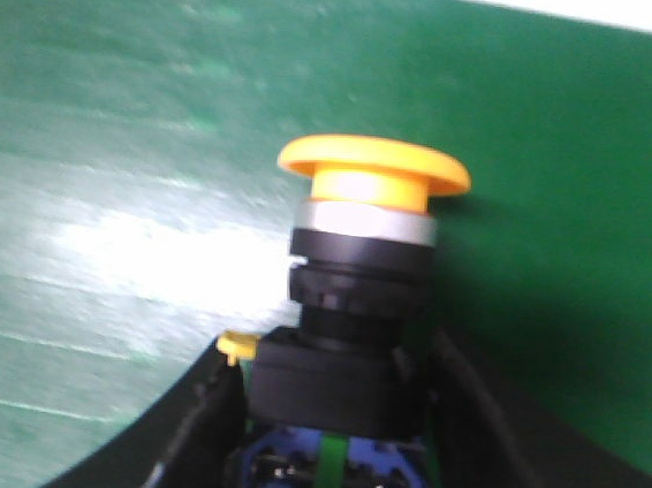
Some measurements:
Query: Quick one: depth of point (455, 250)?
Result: 5.4 inches
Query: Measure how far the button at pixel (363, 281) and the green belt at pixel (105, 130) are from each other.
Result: 3.4 inches
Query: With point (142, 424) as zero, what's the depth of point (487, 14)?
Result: 2.4 inches
